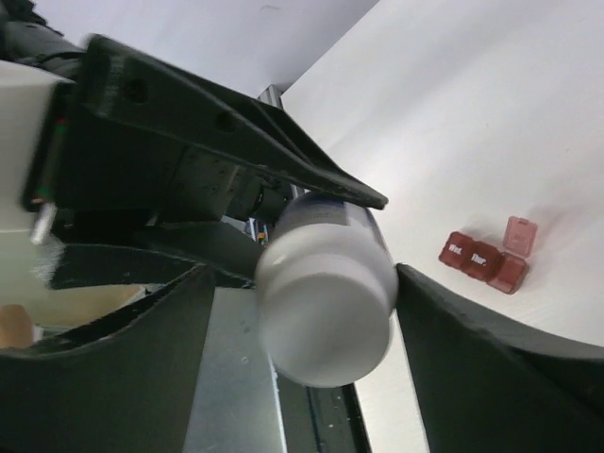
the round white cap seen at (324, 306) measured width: 37 mm
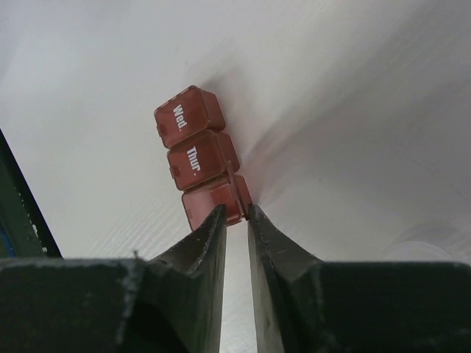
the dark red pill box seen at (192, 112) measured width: 27 mm
